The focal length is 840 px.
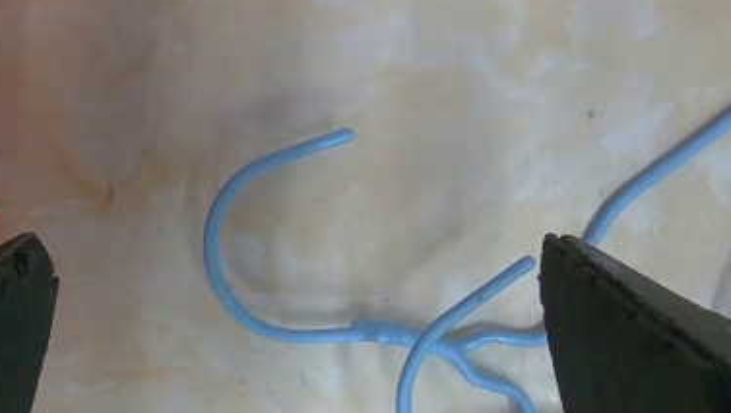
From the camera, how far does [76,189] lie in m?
0.224

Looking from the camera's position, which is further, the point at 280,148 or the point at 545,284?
the point at 280,148

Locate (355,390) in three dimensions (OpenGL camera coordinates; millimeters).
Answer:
(-3, -52, -242)

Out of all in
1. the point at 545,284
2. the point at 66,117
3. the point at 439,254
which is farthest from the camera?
the point at 439,254

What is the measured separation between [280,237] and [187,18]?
66mm

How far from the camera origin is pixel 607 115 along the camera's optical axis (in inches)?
9.73

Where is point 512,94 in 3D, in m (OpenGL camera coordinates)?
(0.041, 0.032, -0.242)

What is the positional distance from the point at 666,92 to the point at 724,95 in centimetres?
1.8

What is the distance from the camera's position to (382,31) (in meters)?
0.234

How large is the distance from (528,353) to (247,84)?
0.112 m

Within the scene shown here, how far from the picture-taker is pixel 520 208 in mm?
245

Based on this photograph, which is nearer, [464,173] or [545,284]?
[545,284]

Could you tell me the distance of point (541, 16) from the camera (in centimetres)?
24.1

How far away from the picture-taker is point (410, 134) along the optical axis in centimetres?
23.8

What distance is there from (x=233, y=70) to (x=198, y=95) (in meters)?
0.012

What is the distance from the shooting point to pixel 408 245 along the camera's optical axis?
0.241 meters

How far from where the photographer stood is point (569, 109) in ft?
0.804

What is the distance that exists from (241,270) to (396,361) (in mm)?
51

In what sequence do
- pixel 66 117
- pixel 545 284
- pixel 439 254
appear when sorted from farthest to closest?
pixel 439 254
pixel 66 117
pixel 545 284

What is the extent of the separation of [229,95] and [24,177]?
0.060m

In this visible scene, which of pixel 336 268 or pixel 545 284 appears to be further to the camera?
pixel 336 268

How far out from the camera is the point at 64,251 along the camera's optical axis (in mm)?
225

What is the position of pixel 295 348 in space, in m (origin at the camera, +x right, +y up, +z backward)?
(-0.020, -0.040, -0.238)
